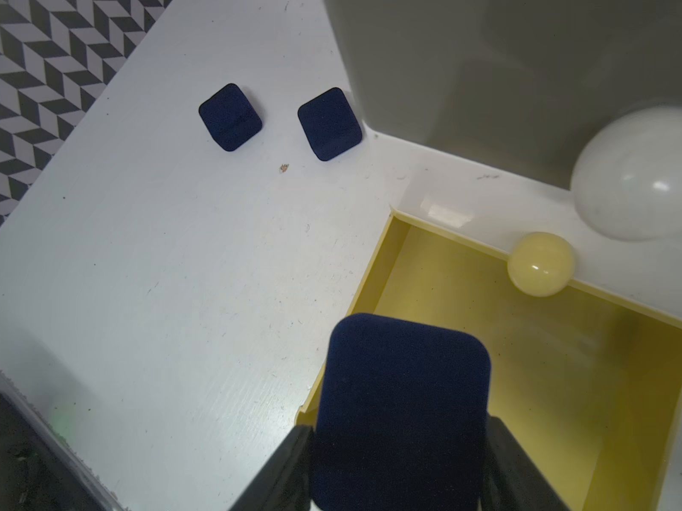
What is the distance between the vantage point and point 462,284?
9.00 inches

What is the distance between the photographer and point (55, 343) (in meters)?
0.34

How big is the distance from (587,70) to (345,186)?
0.24 m

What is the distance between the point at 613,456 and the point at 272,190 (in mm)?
347

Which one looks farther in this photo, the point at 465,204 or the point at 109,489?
the point at 109,489

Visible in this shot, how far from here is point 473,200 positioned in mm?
129

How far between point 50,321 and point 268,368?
27.1cm

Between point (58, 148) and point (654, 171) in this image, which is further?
point (58, 148)

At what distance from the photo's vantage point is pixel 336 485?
0.265ft

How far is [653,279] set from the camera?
0.355ft

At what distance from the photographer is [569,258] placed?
117 mm

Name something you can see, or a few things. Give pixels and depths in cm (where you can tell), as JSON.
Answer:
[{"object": "navy box", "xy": [403, 411]}, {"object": "white knob", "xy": [651, 173], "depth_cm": 5.7}, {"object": "open yellow drawer", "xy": [567, 375], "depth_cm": 19.0}, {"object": "yellow knob", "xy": [540, 262], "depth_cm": 11.9}]

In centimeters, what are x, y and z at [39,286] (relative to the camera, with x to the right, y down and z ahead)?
(-34.5, 3.4, 37.8)

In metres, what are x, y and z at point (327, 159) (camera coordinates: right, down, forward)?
(-0.011, -0.093, 0.308)

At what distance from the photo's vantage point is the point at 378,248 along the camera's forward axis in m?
0.21

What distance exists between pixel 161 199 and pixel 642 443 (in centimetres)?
46.9

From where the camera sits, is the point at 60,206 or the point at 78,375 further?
the point at 60,206

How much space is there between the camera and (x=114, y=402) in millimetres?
302
